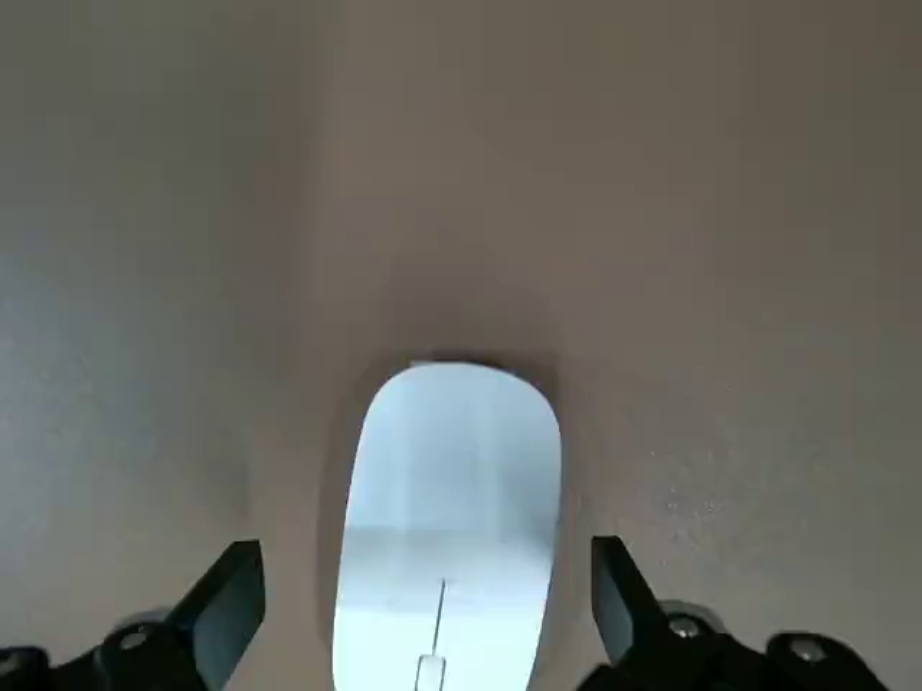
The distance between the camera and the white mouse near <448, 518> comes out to 15 centimeters.
